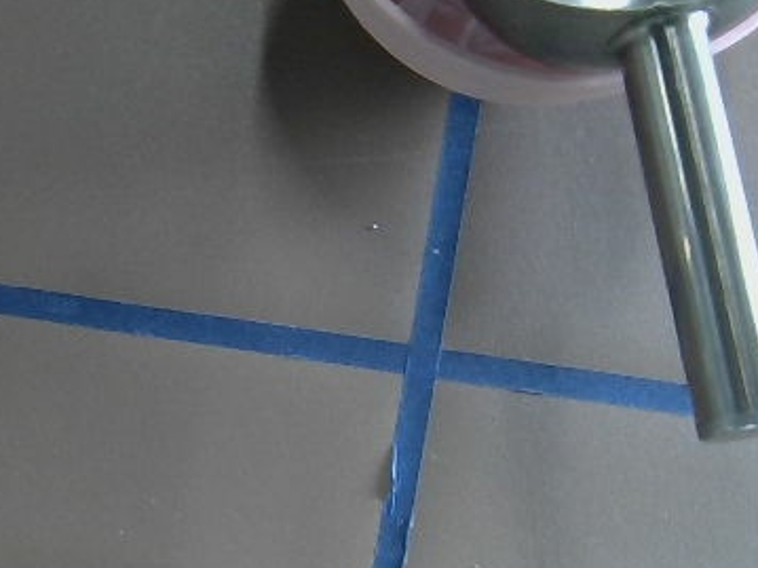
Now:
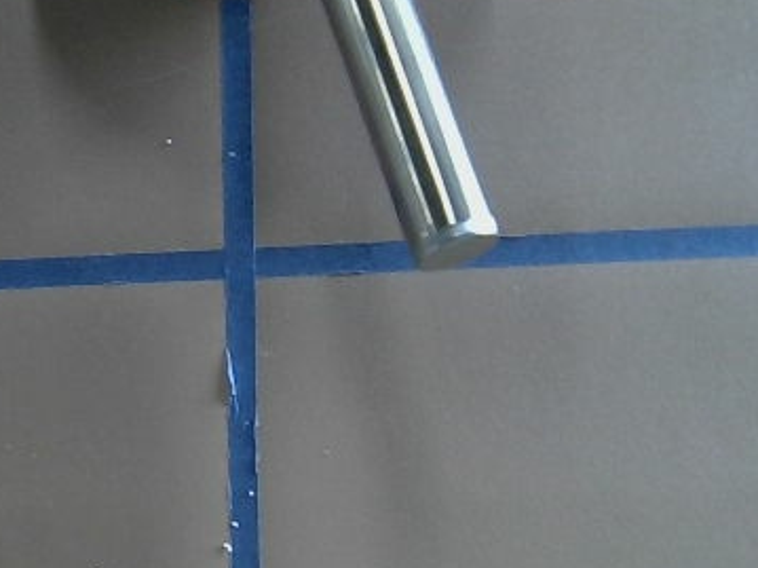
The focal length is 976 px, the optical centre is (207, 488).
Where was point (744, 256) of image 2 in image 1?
out of view
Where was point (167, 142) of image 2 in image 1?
[373, 226]
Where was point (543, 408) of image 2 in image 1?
[696, 562]
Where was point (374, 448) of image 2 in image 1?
out of view
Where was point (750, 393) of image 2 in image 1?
out of view
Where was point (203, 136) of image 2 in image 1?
[410, 227]
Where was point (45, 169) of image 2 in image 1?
[244, 228]
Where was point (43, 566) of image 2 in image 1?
out of view
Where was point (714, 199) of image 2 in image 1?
out of view
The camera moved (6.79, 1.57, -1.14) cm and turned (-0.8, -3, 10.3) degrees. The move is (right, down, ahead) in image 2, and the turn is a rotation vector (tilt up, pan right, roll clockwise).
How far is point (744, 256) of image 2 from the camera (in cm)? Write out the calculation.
Same point in image 1: out of view, so can't triangulate
Estimated depth ≈ 31.9 cm
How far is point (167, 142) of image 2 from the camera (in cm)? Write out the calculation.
Same point in image 1: (373, 226)
Lens distortion: small
Without the rotation = (373, 226) rotated by (0.8, 3, -10.3) degrees = (375, 178)
Shift in x = 375 - 167 = 208 px
Pixels from centre = 375 - 207 = 168 px
Depth = (focal length * move right - pixels from centre * move ahead) / shift = (976 * 6.79 - 168 * (-1.14)) / 208 = (6627.04 - (-191.52)) / 208 = 6818.56 / 208 = 32.8 cm
